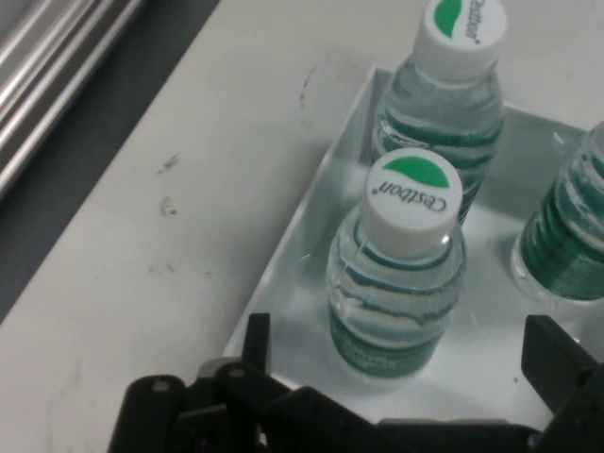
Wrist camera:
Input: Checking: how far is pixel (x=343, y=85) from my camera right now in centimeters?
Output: 43.4 cm
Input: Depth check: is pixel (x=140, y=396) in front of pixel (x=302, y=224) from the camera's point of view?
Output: yep
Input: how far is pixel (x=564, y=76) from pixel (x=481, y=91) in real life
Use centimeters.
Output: 22.7 cm
